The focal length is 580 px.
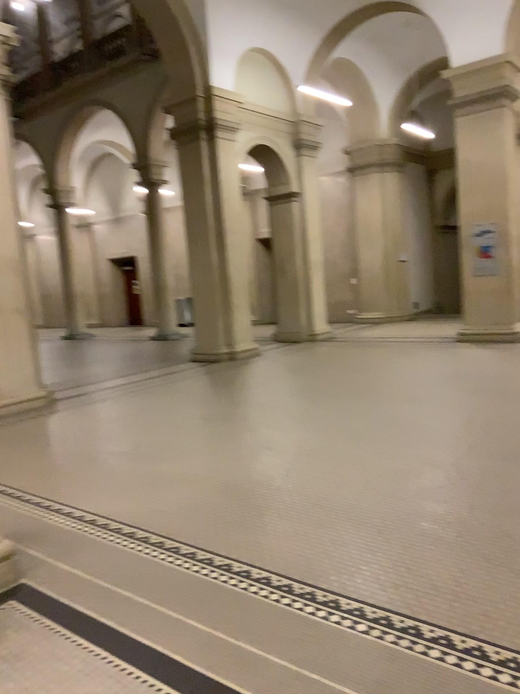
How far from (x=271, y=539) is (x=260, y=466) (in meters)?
1.24

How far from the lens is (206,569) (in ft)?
9.46

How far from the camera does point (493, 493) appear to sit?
3.52 metres

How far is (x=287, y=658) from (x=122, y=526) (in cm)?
161

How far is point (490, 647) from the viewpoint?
6.98 feet

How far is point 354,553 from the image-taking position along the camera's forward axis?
2918 mm

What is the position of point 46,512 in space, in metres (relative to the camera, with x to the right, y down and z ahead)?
(-1.41, 1.14, 3.81)

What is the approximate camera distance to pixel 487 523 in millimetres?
3139

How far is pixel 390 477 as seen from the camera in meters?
3.94

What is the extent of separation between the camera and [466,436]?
15.2 ft

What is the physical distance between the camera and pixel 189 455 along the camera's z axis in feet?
15.5

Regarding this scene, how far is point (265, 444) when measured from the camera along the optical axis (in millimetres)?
4891

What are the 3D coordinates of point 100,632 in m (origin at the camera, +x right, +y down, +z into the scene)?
(-0.67, 1.23, 2.42)

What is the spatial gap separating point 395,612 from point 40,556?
1946 millimetres

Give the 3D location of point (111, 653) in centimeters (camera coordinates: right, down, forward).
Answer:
(-58, 124, 227)

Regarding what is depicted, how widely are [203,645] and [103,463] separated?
2.62 m
